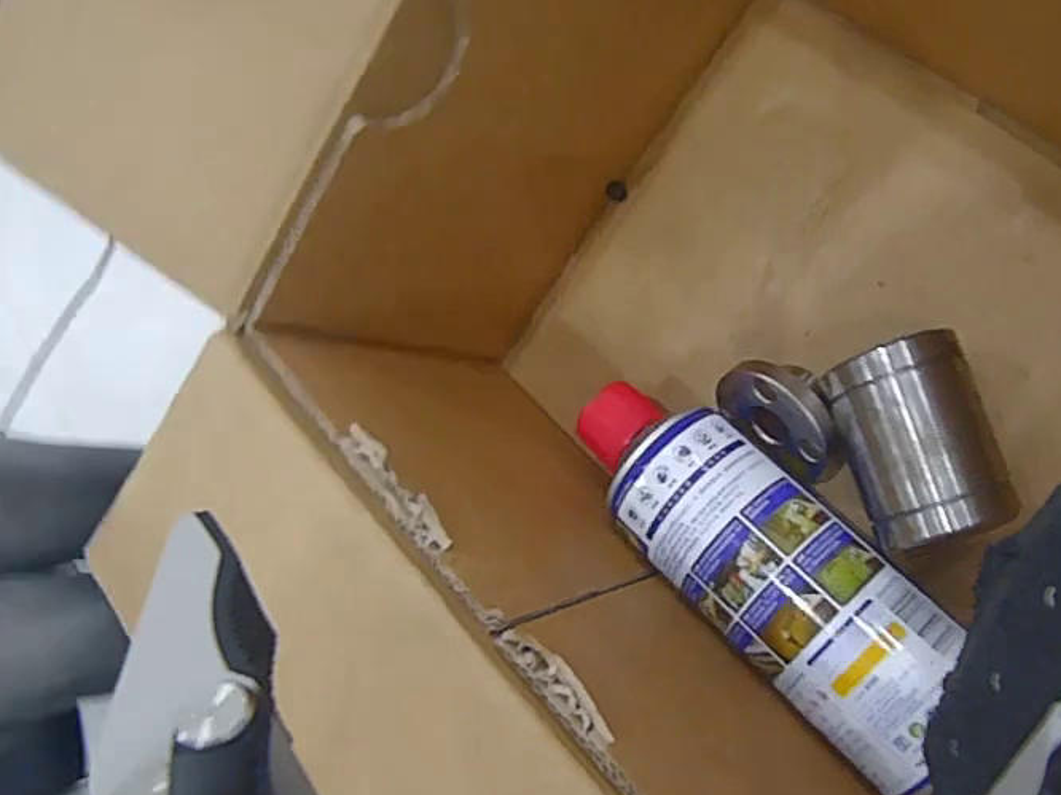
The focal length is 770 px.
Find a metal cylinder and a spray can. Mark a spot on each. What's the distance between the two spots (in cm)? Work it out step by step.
Metal cylinder: at (929, 470), depth: about 26.3 cm
Spray can: at (802, 598), depth: about 26.8 cm
Gap in the image plane: about 6.3 cm
Depth gap = 26.8 - 26.3 = 0.5 cm
Distance = sqrt(gap in the image plane^2 + depth gap^2) = sqrt(6.3^2 + 0.5^2) = 6.3 cm
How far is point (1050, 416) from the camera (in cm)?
28.5
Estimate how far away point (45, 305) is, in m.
1.524
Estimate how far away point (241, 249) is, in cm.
25.8
